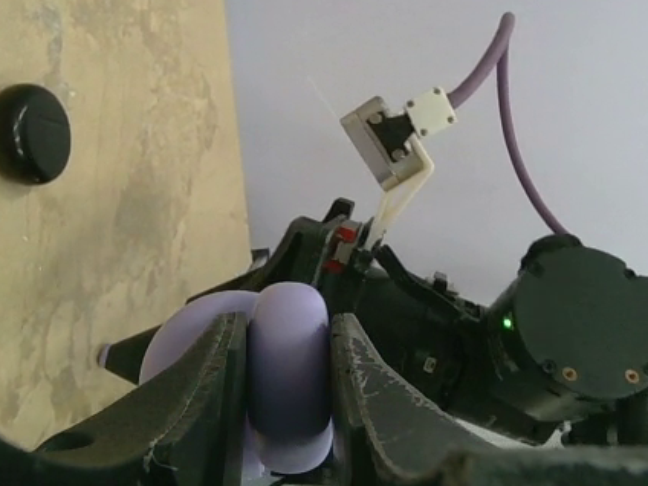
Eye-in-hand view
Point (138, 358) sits 272 mm from the camera.
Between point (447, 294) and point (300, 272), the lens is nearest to point (300, 272).
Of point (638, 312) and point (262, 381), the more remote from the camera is point (638, 312).
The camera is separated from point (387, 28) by 652 mm.
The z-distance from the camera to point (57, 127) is 296 mm.
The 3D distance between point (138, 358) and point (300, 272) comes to 92 mm.
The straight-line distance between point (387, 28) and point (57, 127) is 449 mm.
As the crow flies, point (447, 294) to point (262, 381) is 172 mm.
